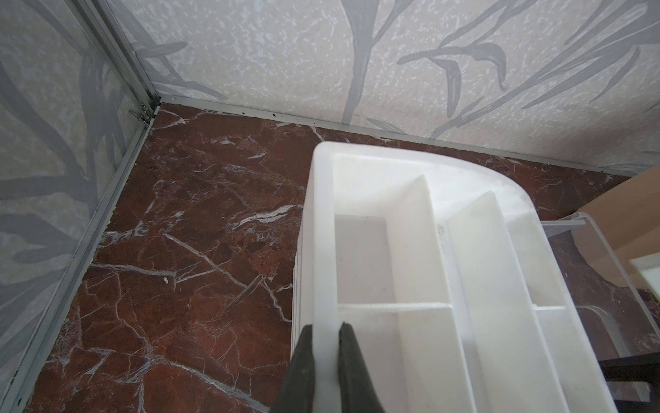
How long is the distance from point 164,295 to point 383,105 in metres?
0.470

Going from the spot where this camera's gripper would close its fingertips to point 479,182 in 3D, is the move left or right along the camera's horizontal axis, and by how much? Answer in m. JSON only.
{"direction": "right", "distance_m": 0.098}

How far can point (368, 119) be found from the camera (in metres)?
0.497

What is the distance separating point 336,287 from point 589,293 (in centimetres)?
58.6

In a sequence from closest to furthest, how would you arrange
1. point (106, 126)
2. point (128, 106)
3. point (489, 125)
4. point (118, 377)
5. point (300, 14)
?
1. point (118, 377)
2. point (300, 14)
3. point (106, 126)
4. point (128, 106)
5. point (489, 125)

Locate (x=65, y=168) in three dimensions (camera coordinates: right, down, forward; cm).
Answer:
(-37.1, -4.9, 32.5)

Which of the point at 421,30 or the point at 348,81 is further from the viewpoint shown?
the point at 348,81

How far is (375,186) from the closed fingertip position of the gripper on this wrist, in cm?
8.7

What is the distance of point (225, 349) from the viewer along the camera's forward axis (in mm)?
293

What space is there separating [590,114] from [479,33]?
328mm

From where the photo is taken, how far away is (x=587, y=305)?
404 millimetres

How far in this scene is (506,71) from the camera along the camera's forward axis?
398 millimetres

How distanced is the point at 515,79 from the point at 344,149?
1.528 feet

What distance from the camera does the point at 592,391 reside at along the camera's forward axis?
5.17 inches

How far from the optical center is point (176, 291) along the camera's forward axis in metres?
0.309

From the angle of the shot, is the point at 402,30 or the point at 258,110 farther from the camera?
the point at 258,110

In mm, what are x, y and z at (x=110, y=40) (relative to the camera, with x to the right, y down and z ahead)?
(-325, -229, 343)

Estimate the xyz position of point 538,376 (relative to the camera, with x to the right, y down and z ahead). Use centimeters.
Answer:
(11.6, 8.9, 12.8)

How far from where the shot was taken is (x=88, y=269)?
11.88 inches

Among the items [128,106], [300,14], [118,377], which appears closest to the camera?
[118,377]

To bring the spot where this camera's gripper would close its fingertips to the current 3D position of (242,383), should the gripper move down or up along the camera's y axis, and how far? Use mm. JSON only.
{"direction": "down", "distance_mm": 153}

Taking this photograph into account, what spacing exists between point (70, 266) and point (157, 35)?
0.352 m

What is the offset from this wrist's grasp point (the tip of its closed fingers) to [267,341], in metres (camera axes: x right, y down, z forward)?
(-0.080, 0.117, 0.209)

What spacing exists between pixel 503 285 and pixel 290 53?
40.8 centimetres

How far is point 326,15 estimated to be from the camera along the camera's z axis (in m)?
0.335

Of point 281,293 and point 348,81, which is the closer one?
point 281,293

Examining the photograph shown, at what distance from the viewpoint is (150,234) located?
1.087 ft
